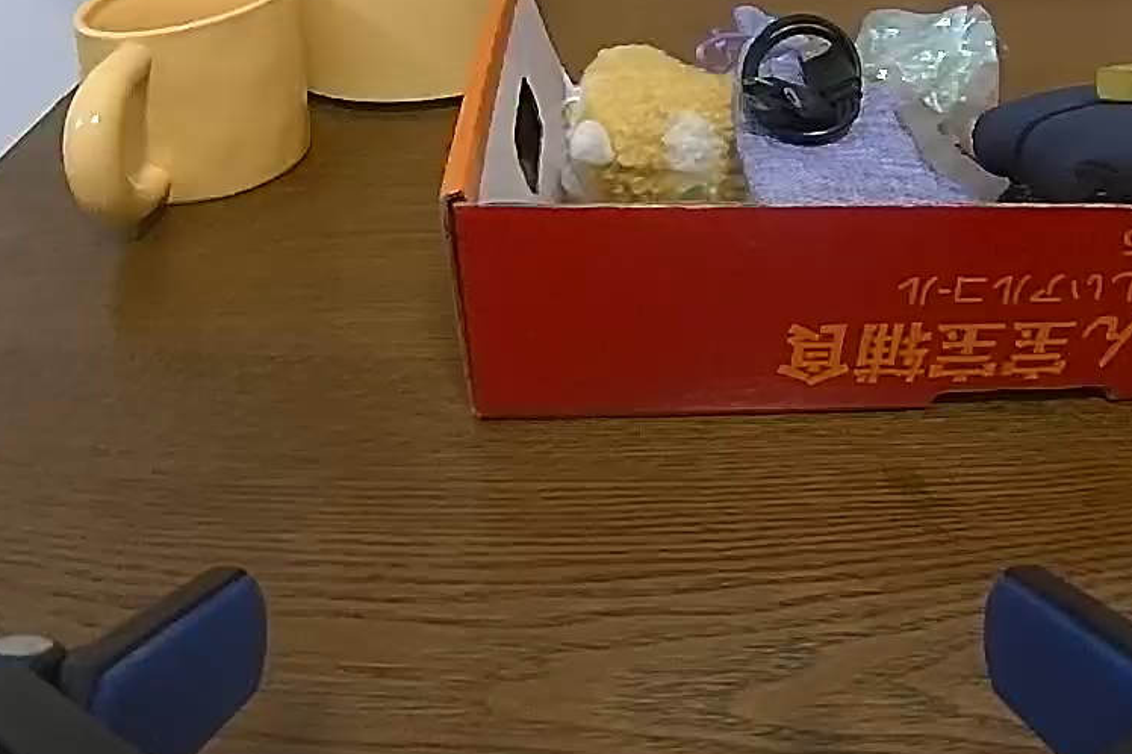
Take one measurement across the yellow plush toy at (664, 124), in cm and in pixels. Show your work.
True span ≈ 5.3 cm
Endpoints: (569, 124), (734, 124)
Apparent span = 734 − 569 = 165 px
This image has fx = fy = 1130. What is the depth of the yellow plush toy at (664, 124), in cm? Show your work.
Distance = focal length × true span / apparent span = 1130 × 5.3 / 165 = 36.3 cm
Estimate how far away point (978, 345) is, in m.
0.307
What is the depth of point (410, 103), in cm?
51.4
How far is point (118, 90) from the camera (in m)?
0.380
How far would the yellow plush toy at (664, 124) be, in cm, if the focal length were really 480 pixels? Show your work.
Distance = focal length × true span / apparent span = 480 × 5.3 / 165 = 15.4 cm
